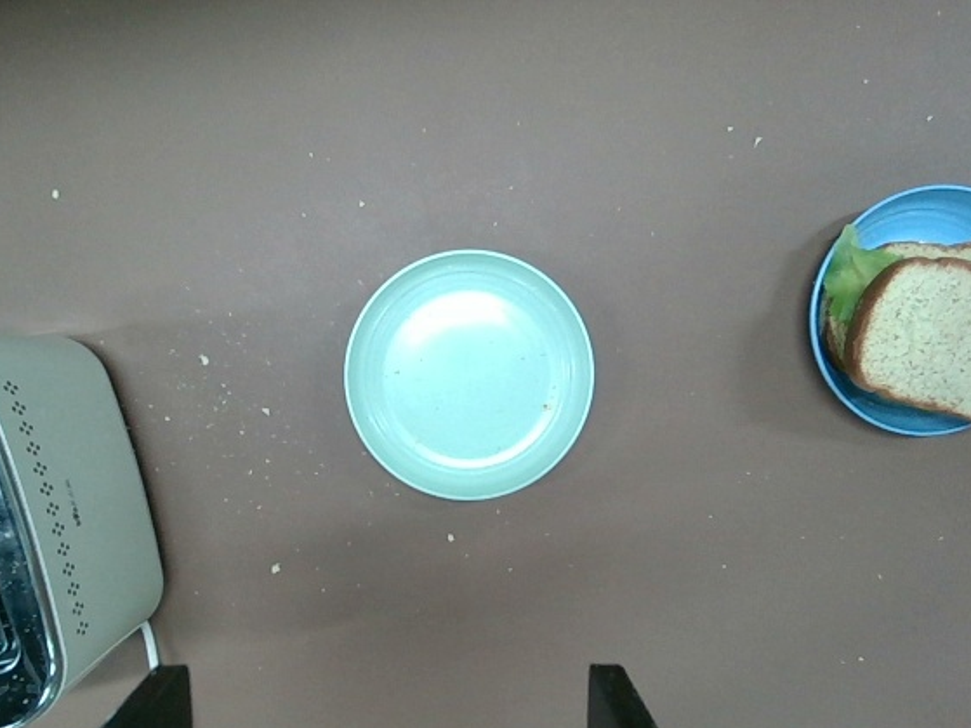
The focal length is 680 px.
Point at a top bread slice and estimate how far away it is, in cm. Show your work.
Pixel: (918, 329)
Edge pixels: (914, 258), (914, 405)
Size in the image = 405 - 258 = 147 px
Physical size ≈ 11.1 cm
Distance = focal length × physical size / size in the image = 680 × 11.1 / 147 = 51.3 cm
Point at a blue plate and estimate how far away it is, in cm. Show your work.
Pixel: (469, 365)
Edge pixels: (344, 375), (593, 375)
Size in the image = 593 - 344 = 249 px
Physical size ≈ 19.9 cm
Distance = focal length × physical size / size in the image = 680 × 19.9 / 249 = 54.3 cm
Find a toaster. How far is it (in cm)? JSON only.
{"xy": [18, 565], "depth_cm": 38.8}
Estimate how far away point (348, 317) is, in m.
0.551
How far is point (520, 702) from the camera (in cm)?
58.8
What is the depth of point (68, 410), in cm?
46.2
